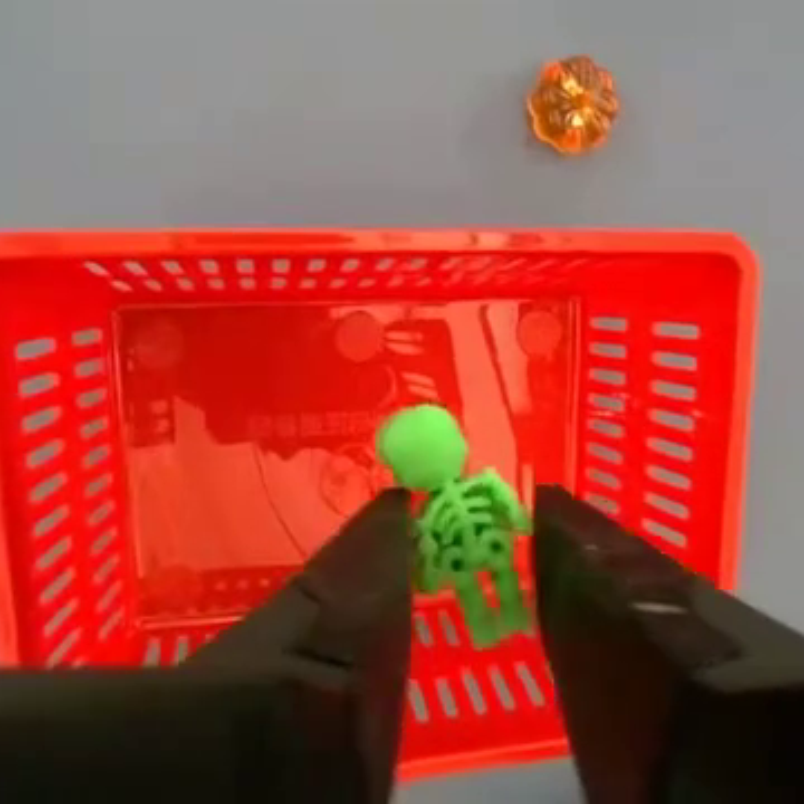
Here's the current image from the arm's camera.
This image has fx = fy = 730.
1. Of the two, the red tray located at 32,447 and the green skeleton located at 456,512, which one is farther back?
the red tray
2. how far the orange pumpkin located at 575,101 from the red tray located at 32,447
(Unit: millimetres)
153 mm
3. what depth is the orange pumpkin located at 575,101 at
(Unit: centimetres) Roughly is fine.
19 cm
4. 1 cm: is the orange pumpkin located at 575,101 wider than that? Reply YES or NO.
YES
